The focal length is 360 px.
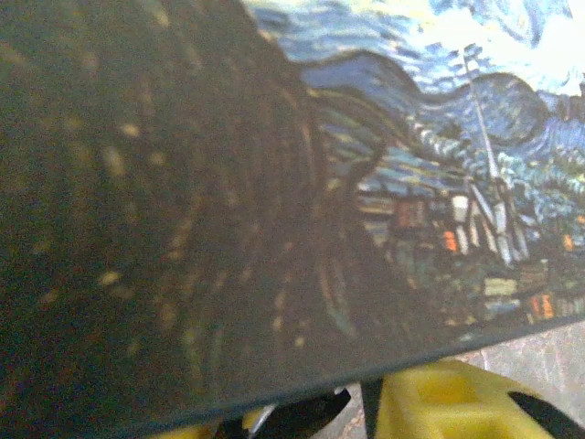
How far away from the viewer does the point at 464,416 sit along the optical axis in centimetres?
5.4

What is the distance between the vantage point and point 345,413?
0.381 ft

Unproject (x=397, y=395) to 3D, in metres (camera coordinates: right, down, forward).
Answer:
(0.018, 0.029, 0.060)

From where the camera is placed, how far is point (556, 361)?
0.197 meters

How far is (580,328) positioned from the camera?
0.223 metres

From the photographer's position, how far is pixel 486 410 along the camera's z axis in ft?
0.182

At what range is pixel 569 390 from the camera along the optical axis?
19.6 cm

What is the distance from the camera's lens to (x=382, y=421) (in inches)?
2.39

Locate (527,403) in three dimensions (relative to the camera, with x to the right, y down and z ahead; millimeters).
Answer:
(39, 30, 58)

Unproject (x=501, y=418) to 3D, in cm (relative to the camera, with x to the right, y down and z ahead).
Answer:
(3.2, 3.0, 5.4)

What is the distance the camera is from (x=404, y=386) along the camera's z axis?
0.061m

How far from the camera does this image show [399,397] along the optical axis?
0.193ft
